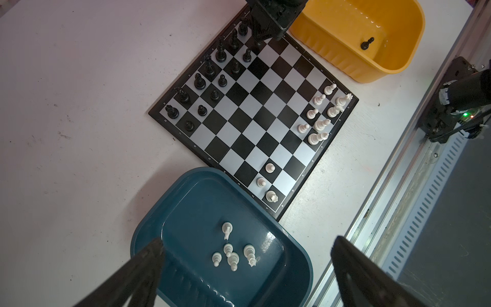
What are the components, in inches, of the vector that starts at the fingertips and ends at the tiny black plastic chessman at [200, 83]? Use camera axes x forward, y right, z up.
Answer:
7.9, -3.1, 6.2
